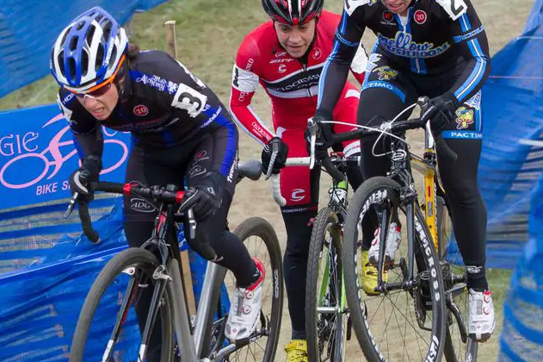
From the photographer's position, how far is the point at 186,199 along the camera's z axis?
33.6ft

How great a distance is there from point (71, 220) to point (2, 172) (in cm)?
63

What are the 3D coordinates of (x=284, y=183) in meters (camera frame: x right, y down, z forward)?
(0.08, 0.01, 13.02)

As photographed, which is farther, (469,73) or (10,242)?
(10,242)

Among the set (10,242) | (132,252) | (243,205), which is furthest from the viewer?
(243,205)

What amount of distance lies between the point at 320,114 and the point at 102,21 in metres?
2.24

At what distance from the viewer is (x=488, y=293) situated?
42.2 feet

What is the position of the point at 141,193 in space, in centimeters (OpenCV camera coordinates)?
(-63, 6, 1035)

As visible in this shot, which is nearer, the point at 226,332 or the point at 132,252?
the point at 132,252

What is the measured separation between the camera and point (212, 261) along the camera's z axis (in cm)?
1124

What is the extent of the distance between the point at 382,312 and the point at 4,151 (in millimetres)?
4890

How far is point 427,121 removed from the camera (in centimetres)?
1134

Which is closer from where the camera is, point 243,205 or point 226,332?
point 226,332

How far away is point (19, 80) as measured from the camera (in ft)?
76.5

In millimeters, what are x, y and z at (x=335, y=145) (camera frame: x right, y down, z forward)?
(395, -222, 13271)

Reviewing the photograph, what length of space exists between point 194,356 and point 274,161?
1377mm

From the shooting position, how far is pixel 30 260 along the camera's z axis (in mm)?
15094

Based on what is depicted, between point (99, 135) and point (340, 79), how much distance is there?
1972 millimetres

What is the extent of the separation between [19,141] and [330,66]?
3149 mm

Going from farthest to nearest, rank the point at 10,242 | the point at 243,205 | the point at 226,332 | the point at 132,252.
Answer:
the point at 243,205 > the point at 10,242 > the point at 226,332 > the point at 132,252

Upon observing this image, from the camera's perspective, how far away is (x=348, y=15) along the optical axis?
12483 mm

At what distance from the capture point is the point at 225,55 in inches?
1163

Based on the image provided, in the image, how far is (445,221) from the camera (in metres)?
17.4
